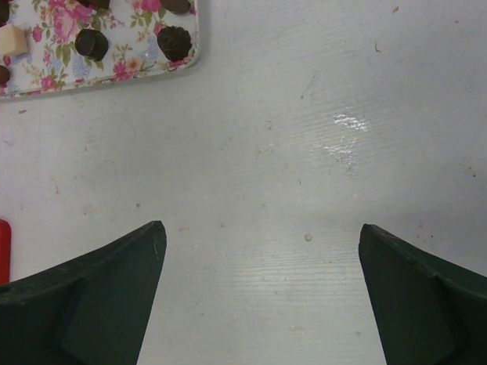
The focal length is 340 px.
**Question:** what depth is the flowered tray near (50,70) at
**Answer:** Approximately 14.0 in.

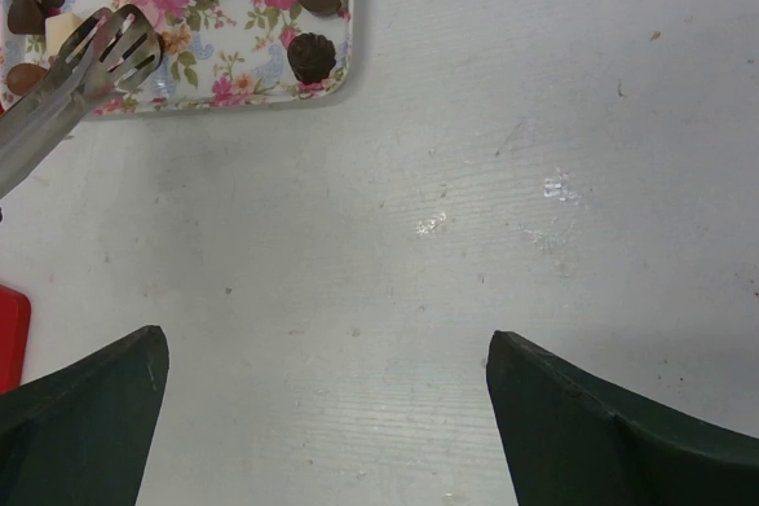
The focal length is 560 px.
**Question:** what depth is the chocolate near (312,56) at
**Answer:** Approximately 13.0 in.

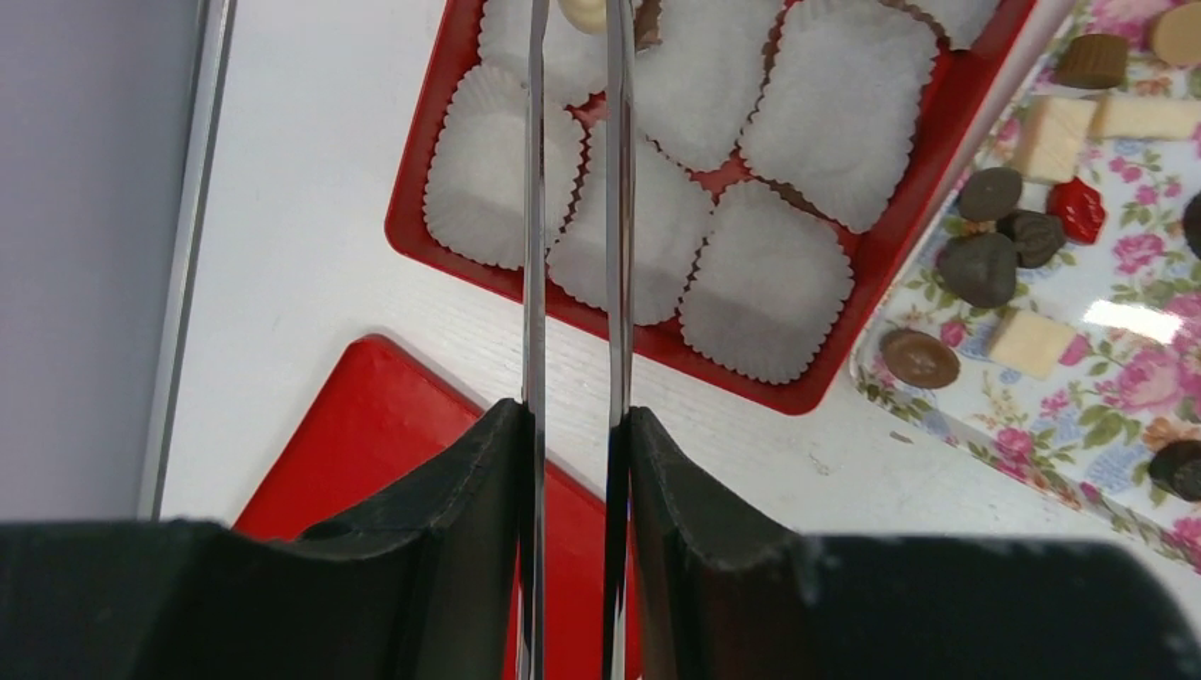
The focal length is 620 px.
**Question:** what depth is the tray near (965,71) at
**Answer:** Approximately 9.6 in.

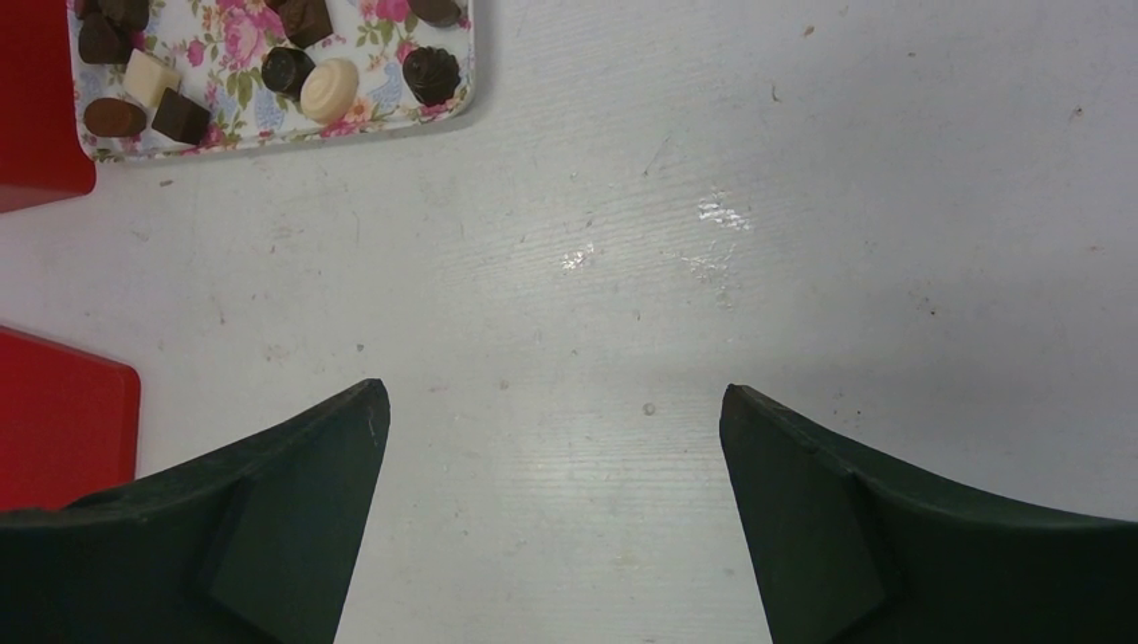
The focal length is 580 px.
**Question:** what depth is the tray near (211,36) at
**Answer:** Approximately 14.0 in.

